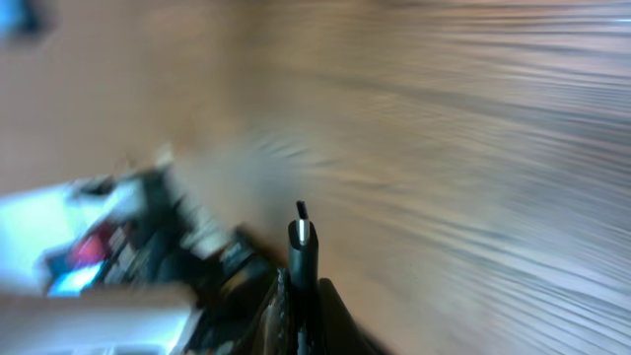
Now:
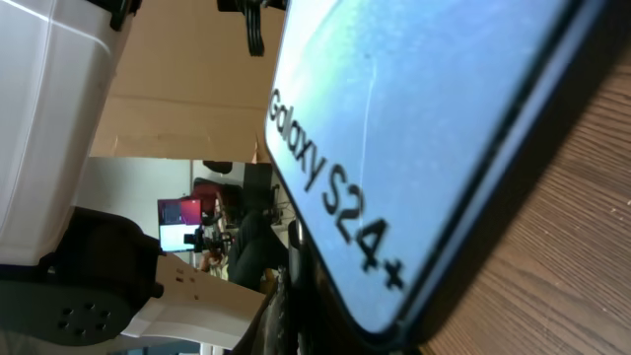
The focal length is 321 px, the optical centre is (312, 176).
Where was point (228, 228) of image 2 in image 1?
[135, 257]
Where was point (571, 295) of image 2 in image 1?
[377, 181]
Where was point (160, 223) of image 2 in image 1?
[51, 277]
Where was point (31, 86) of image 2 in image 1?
out of view
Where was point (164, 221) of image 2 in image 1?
[59, 272]
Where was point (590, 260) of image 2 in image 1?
[379, 148]
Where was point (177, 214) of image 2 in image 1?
[70, 260]
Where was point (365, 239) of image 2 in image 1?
moved
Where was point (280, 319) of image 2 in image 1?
on the gripper
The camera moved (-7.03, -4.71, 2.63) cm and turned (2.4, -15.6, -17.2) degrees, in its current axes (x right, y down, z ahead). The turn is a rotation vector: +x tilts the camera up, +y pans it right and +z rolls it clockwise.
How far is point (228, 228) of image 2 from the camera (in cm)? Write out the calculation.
In image 1: (135, 257)
Lens distortion: small
With the camera's turn undone = (135, 257) rotated by (-2.4, 15.6, 17.2) degrees = (219, 223)
Disparity in x = 219 - 228 = -9 px, too small to triangulate
Estimated depth: about 240.1 cm
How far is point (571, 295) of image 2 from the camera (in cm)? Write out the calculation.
In image 1: (377, 181)
Lens distortion: small
With the camera's turn undone = (377, 181) rotated by (-2.4, 15.6, 17.2) degrees = (468, 230)
Disparity in x = 468 - 571 = -103 px
Pixels from centre = 468 - 312 = 156 px
Depth = (focal length * move right - pixels from centre * move ahead) / disparity = (321 * (-7.03) - 156 * 2.63) / (-103) = (-2256.63 - 410.28) / (-103) = -2666.91 / (-103) = 25.9 cm
